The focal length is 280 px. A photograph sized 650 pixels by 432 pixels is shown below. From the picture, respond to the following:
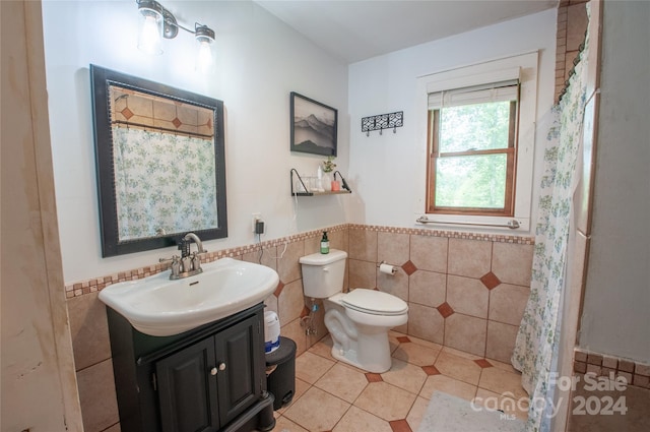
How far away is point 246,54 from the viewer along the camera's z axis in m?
1.70

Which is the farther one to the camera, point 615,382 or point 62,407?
point 615,382

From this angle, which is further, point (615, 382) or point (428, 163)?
point (428, 163)

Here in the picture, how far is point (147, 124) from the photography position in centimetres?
127

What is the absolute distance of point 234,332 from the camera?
1301mm

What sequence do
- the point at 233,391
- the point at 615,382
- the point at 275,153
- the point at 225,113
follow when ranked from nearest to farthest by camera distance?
the point at 615,382 → the point at 233,391 → the point at 225,113 → the point at 275,153

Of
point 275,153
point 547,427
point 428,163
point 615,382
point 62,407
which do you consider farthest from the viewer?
point 428,163

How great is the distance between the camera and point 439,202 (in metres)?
2.31

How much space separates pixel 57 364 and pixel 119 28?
134 cm

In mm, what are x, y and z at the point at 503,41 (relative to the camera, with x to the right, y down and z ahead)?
(1247, -1222, 1957)

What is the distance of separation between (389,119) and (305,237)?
1252 mm

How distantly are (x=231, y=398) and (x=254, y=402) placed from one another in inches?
6.7

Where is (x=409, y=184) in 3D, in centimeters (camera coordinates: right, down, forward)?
(72, -27, 237)

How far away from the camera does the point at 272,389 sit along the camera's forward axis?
64.8 inches

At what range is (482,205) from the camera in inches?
84.4

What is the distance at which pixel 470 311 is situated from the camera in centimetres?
219

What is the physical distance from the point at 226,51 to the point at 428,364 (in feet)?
8.16

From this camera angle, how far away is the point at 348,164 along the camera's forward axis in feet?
8.80

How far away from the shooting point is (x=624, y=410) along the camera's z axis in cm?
51

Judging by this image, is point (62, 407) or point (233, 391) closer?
point (62, 407)

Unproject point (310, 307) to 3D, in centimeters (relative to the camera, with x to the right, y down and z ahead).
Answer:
(-12, 74, 227)

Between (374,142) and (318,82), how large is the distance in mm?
701

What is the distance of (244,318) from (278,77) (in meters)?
1.56
